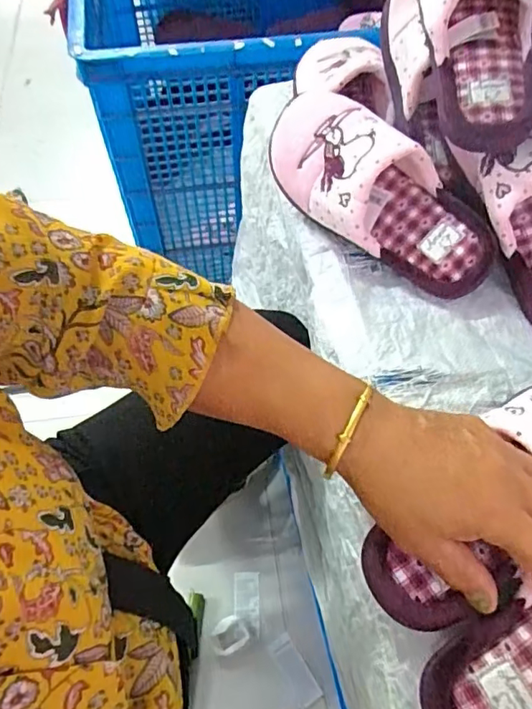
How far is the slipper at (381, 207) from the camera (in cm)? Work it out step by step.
Opposite edges: (278, 119), (490, 269)
Actual span across the view ≈ 23.3 cm
Apparent span = √((490 − 278)² + (269 − 119)²) = 260 px
Focal length ≈ 530 px
Distance from the camera = focal length × actual span / apparent span = 530 × 23.3 / 260 = 47.5 cm
